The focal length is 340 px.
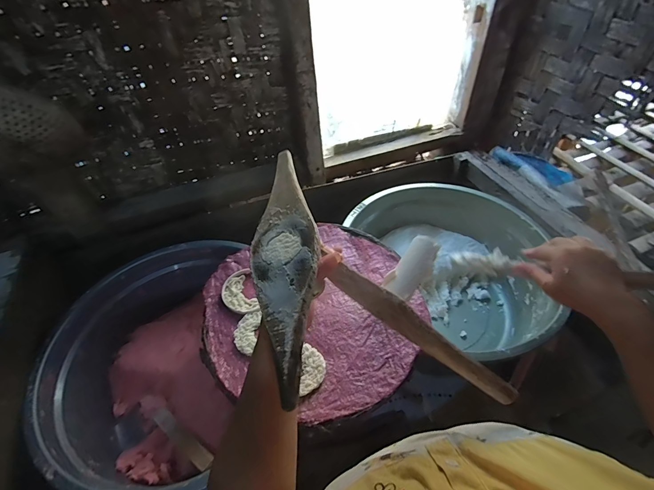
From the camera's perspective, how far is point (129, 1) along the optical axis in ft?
1.926

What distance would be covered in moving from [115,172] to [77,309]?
1.187ft

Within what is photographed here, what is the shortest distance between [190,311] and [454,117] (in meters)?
0.863

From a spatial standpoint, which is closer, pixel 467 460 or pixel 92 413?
pixel 467 460

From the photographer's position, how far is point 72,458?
451 mm

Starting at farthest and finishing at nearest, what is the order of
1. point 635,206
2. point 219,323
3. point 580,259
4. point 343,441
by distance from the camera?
point 635,206 > point 343,441 > point 219,323 > point 580,259

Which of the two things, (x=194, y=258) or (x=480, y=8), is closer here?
(x=194, y=258)

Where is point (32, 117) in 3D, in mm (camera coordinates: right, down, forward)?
(-421, -182, 479)

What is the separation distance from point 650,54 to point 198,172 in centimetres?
94.7

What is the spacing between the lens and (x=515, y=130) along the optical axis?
90.5 cm

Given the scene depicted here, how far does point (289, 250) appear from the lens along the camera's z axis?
0.302 metres

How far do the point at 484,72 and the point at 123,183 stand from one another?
3.109ft

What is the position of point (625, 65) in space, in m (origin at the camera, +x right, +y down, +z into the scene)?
(0.562, -0.339, 0.631)

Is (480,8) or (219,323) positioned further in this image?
(480,8)

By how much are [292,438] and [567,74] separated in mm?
893

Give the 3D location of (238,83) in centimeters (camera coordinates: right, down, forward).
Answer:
(-19.4, -35.4, 73.6)

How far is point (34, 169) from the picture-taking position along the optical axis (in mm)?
540

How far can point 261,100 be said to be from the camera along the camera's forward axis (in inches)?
30.57

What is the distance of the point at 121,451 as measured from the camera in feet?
1.848

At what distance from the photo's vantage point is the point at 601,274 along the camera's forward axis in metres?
0.377

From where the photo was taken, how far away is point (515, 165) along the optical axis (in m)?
0.908

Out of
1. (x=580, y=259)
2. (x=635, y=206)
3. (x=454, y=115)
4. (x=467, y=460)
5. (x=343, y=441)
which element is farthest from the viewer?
(x=454, y=115)

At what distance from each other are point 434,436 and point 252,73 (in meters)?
0.742
